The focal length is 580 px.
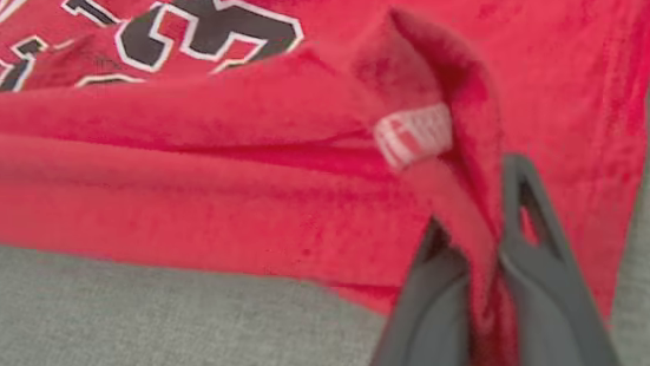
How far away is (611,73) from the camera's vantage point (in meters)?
0.160

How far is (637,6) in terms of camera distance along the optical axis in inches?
6.56

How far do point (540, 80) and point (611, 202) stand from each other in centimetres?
4.7

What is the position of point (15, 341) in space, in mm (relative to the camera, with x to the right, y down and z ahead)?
(-108, 57, 246)

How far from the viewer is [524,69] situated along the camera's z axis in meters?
0.177

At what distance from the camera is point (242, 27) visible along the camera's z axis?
25.7 cm

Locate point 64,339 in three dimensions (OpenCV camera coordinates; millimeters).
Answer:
(-88, 54, 233)

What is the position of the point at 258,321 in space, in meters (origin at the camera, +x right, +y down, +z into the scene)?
(-0.019, 0.043, 0.194)

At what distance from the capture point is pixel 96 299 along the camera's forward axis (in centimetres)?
23.4

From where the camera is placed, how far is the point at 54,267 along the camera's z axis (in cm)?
25.2

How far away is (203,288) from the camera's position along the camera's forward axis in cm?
21.1

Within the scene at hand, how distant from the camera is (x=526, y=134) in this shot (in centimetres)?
16.4

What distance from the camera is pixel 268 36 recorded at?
24.9cm
